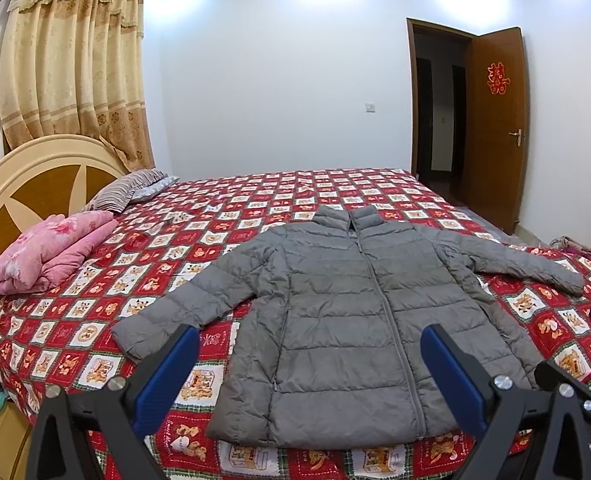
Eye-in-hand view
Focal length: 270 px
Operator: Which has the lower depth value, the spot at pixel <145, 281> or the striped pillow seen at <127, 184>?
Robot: the spot at pixel <145, 281>
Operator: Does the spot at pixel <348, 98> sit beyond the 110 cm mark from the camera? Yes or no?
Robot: yes
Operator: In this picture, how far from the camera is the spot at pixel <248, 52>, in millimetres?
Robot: 2019 mm
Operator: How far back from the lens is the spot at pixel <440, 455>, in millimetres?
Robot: 225 mm
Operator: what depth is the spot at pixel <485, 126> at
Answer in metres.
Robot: 2.034 m
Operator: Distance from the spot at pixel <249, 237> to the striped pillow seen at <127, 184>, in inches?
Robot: 42.0 in
